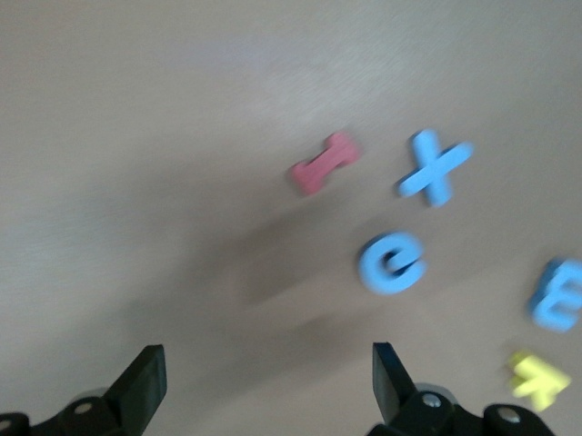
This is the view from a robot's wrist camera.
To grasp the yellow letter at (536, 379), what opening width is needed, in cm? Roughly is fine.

3 cm

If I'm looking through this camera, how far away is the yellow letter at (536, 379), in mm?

203 mm

